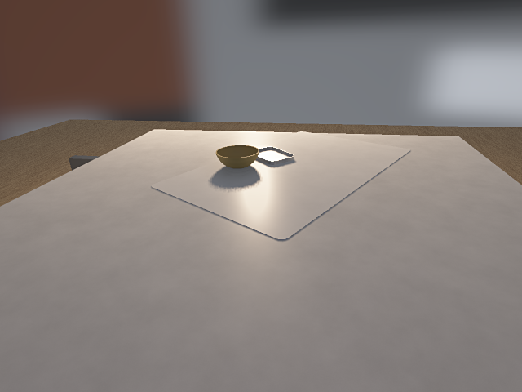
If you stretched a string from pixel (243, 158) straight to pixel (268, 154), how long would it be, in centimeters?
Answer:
14.7
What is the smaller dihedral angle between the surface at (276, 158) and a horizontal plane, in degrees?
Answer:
3
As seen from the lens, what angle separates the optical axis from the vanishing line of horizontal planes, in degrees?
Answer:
25
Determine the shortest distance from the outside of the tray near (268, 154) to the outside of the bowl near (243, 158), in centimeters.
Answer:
2.0
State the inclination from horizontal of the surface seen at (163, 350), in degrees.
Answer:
0
